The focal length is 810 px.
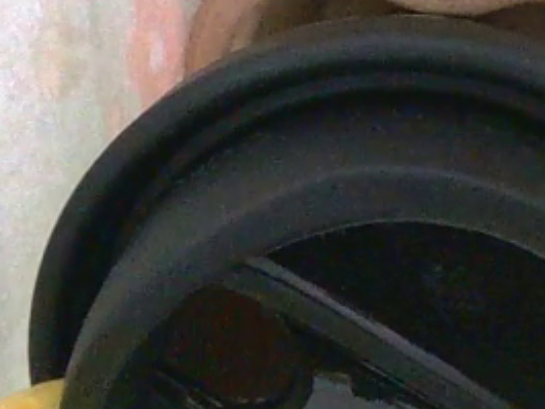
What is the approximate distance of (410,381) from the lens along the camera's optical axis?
0.270ft

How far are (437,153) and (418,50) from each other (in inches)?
0.49

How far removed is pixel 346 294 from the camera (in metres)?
0.080

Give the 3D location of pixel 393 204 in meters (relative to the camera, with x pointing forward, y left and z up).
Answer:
(0.071, -0.011, 0.000)

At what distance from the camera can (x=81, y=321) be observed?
102 millimetres

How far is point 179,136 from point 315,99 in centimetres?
1.5

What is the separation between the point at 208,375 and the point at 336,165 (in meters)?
0.029

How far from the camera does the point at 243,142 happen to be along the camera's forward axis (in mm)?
85

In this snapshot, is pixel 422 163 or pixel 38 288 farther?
pixel 38 288

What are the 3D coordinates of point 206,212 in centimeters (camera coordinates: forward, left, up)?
(7.9, 0.6, -0.1)

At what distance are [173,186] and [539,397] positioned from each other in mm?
44

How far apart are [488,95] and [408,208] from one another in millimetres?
17

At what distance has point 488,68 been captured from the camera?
0.257 ft

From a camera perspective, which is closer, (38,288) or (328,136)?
(328,136)

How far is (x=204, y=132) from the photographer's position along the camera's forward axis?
8.8cm

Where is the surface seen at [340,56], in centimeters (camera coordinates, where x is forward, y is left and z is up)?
(8.1, -0.7, 1.5)

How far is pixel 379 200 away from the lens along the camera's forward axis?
0.071m

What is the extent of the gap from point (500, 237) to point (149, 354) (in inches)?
1.44

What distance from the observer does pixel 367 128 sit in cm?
7.8

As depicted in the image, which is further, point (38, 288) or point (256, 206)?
point (38, 288)

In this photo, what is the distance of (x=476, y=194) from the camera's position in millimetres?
70
